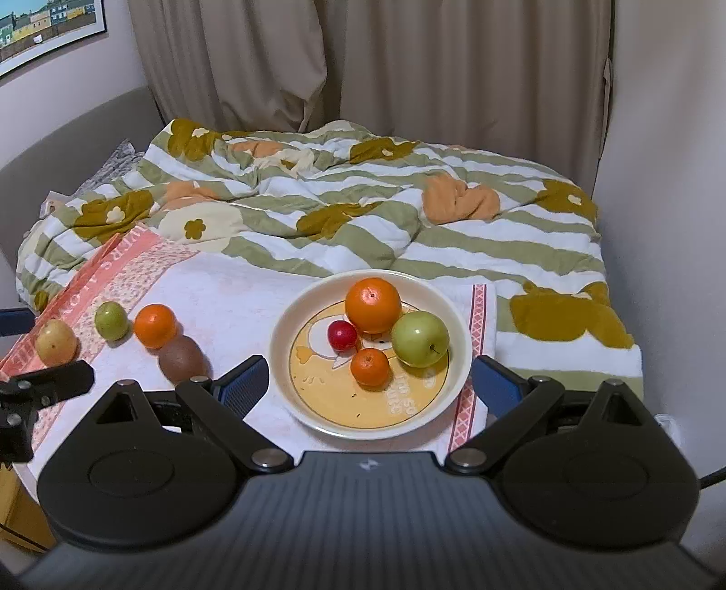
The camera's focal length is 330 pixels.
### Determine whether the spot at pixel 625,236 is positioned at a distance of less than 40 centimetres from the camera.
No

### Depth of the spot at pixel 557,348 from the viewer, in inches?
Its depth is about 17.3 inches.

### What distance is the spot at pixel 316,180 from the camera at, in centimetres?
102.4 centimetres, roughly.

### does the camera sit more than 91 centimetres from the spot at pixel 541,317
No

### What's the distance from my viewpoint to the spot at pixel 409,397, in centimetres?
About 30.1 centimetres.

